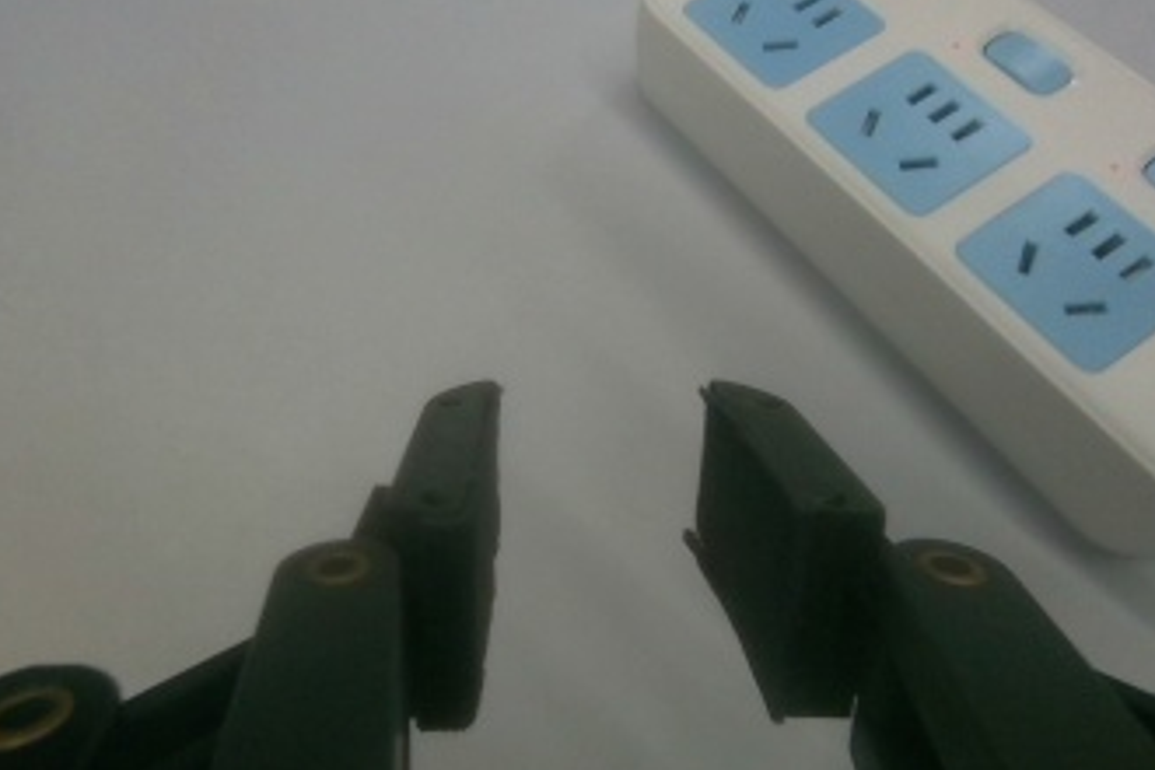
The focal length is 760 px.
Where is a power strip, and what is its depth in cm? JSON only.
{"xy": [1034, 218], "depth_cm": 14.8}
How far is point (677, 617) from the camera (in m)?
0.152
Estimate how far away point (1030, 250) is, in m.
0.145
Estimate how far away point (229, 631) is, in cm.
15.6
